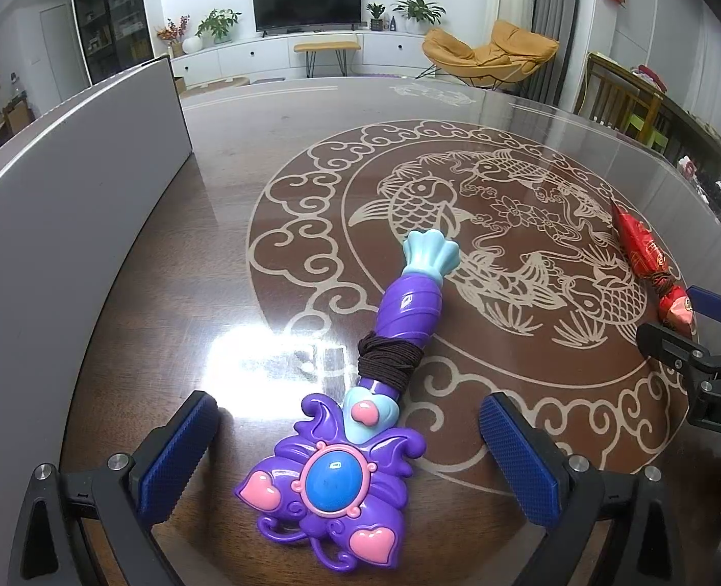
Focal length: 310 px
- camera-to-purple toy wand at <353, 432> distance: 9.6 cm
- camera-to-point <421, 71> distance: 209.0 cm
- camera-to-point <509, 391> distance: 12.5 cm
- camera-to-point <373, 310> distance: 14.9 cm
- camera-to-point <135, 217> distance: 17.7 cm
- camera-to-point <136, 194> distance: 17.5 cm
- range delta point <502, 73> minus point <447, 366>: 120.4 cm
